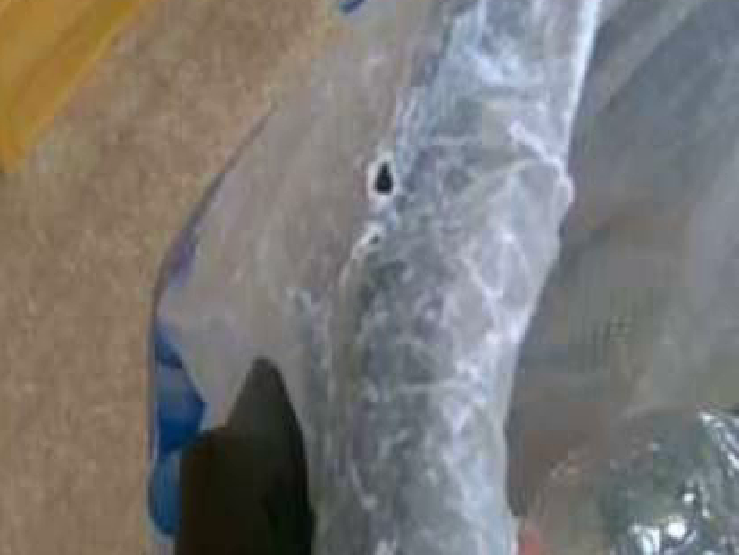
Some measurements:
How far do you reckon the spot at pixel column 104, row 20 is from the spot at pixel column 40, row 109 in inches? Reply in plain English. In the real scene, the spot at pixel column 104, row 20 and the spot at pixel column 40, row 109 are separated by 2.6 inches, point to point.
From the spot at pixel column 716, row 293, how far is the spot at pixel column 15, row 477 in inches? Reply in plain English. Straight-line distance, the spot at pixel column 716, row 293 to the spot at pixel column 15, row 477: 15.4 inches.
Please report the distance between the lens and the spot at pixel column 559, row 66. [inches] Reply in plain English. The distance between the camera and the spot at pixel column 559, row 66 comes out to 4.2 inches.
